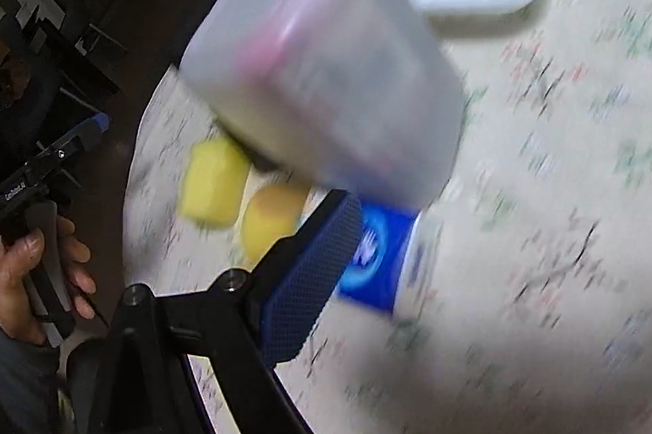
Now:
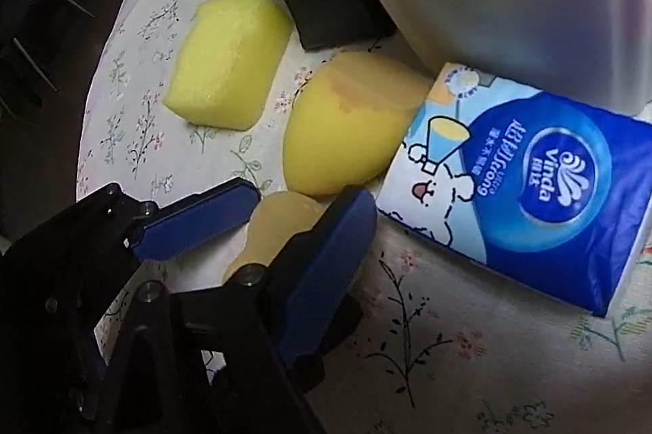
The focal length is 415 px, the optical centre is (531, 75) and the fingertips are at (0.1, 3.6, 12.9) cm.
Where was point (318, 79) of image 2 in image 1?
[254, 201]
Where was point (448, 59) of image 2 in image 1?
[313, 184]
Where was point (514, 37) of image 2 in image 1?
[335, 176]
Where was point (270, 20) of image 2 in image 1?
[234, 158]
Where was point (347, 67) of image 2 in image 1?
[266, 194]
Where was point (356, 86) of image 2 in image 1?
[269, 204]
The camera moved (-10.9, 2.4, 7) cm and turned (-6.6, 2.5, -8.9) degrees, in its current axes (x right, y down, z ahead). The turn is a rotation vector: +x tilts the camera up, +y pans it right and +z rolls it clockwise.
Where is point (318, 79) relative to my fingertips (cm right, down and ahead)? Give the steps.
Match in image 1: (254, 201)
Lens distortion: too large to triangulate
Depth by eye ≈ 11.8 cm
Right of the camera ≈ -6.7 cm
Down from the camera ≈ 0.1 cm
Offset = (right, down, depth) - fingertips = (-6.7, 0.1, 11.8) - (0.1, 3.6, 12.9) = (-6.8, -3.5, -1.1) cm
Between the fingers? no
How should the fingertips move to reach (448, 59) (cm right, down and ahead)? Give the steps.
Match in image 1: (313, 184)
Lens distortion: too large to triangulate
Depth by eye ≈ 13.4 cm
Right of the camera = (x - centre x) × depth / focal length = (448 - 531) × 13.4 / 415 = -2.7 cm
Down from the camera = (y - centre y) × depth / focal length = (59 - 75) × 13.4 / 415 = -0.5 cm
Offset = (right, down, depth) - fingertips = (-2.7, -0.5, 13.4) - (0.1, 3.6, 12.9) = (-2.8, -4.1, 0.5) cm
Between the fingers? no
